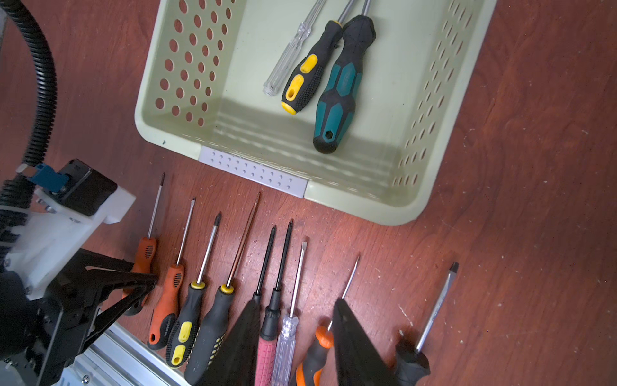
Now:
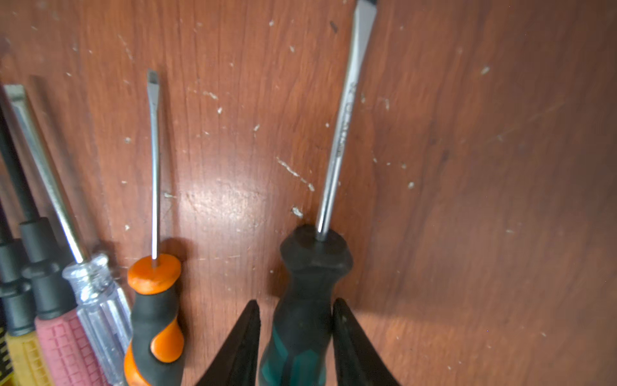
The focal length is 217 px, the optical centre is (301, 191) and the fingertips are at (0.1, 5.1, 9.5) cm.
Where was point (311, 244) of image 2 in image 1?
[413, 353]
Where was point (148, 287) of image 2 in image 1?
[325, 343]
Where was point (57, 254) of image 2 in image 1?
[281, 309]
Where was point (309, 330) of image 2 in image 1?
out of view
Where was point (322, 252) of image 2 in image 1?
[415, 360]
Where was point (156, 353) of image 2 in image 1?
[314, 381]
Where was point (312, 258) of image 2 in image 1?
[411, 361]
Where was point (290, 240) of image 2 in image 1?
[402, 347]
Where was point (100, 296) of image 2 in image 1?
[289, 337]
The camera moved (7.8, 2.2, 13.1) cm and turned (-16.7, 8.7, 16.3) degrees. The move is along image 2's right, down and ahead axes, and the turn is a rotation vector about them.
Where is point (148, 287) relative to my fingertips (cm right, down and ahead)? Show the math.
In image 1: (325, 343)
Lens distortion: small
Without the rotation = (325, 343) rotated by (16.7, -8.7, -16.3) degrees = (319, 256)
Parallax in x = 319 - 148 = 171 px
Pixels from centre = 319 - 301 = 18 px
Depth = (focal length × move right - pixels from centre × move ahead) / parallax = (217 × 7.8 - 18 × 13.1) / 171 = (1692.6 - 235.8) / 171 = 1456.8 / 171 = 8.5 cm
Right of the camera ≈ -6.0 cm
Down from the camera ≈ 3.5 cm
Offset = (right, down, depth) - fingertips = (-6.0, 3.5, 8.5) - (0.1, 5.1, 9.5) = (-6.1, -1.6, -1.0) cm
Would the fingertips close on that exact spot? no
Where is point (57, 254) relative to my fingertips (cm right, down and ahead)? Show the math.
In image 1: (281, 309)
Lens distortion: small
Without the rotation = (281, 309) rotated by (16.7, -8.7, -16.3) degrees = (274, 243)
Parallax in x = 274 - 57 = 217 px
Pixels from centre = 274 - 301 = -27 px
Depth = (focal length × move right - pixels from centre × move ahead) / parallax = (217 × 7.8 - (-27) × 13.1) / 217 = (1692.6 - (-353.7)) / 217 = 2046.3 / 217 = 9.4 cm
Right of the camera = (x - centre x) × depth / focal length = (57 - 301) × 9.4 / 217 = -10.6 cm
Down from the camera = (y - centre y) × depth / focal length = (254 - 191) × 9.4 / 217 = 2.7 cm
Offset = (right, down, depth) - fingertips = (-10.6, 2.7, 9.4) - (0.1, 5.1, 9.5) = (-10.7, -2.4, -0.1) cm
Would the fingertips close on that exact spot? no
